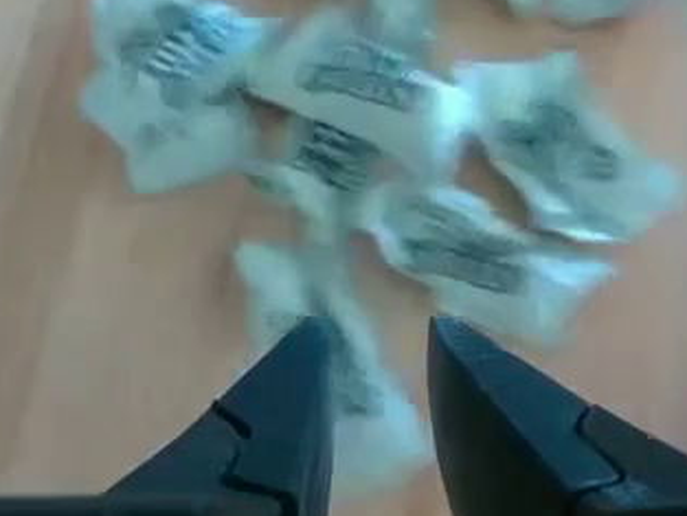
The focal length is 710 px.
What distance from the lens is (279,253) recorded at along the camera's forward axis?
160mm

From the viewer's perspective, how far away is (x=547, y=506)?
6.7 centimetres

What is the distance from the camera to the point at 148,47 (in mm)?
161

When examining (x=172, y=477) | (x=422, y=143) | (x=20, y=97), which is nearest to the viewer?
(x=172, y=477)

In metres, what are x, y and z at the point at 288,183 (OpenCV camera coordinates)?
(-0.012, -0.016, 0.155)

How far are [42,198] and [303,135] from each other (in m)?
0.07

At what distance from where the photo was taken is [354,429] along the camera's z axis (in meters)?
0.15

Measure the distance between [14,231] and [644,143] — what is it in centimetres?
15.2

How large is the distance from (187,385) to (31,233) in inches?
2.07

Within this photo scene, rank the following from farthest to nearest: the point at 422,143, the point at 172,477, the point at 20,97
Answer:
the point at 20,97, the point at 422,143, the point at 172,477

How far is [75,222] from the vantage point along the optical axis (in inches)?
6.57

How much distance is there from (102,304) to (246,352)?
0.04 metres

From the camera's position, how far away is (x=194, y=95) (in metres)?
0.16

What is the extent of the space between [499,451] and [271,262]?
8.9cm

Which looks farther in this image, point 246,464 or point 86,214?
point 86,214

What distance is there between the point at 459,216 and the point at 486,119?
2.8 cm

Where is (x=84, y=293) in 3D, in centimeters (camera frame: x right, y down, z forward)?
(-5.9, 0.8, 16.2)

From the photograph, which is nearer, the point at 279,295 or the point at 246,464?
the point at 246,464

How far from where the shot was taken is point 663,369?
0.16 meters

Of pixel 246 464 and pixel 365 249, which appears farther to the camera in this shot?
pixel 365 249

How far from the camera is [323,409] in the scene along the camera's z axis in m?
0.08

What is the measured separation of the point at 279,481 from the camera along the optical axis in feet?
0.20

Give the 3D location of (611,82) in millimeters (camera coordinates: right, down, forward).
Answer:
(67, -44, 179)
